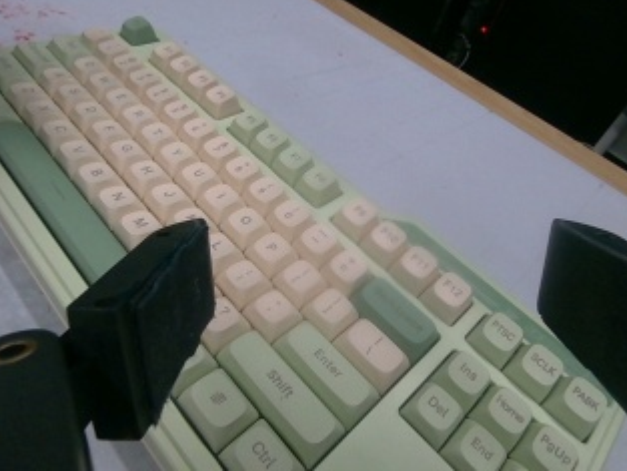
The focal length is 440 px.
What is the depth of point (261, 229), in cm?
19.7
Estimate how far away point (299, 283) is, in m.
0.182
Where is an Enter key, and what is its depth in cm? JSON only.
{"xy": [323, 365], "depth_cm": 15.9}
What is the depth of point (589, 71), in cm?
147.7
